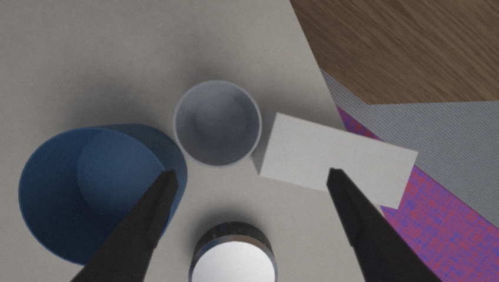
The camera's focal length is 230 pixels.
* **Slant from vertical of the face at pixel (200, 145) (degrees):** 8
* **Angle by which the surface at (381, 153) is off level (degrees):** 0
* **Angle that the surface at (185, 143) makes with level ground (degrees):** 89
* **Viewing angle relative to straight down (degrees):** 9
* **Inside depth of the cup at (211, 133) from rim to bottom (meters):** 0.058
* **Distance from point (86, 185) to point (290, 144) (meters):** 0.194
